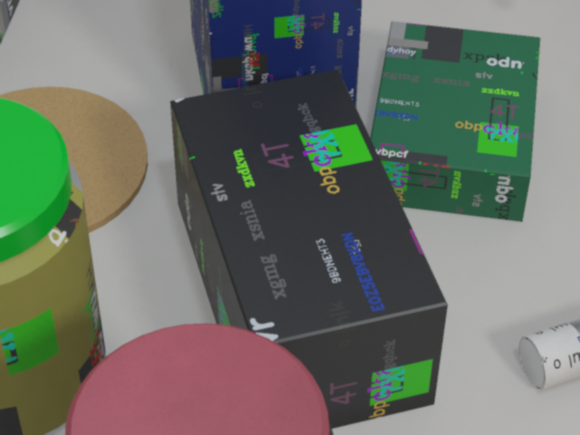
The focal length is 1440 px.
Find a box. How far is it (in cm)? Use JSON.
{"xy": [310, 241], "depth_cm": 52.0}
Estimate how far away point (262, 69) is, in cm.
59.7
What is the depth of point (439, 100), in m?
0.62
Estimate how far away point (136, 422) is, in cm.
41.3
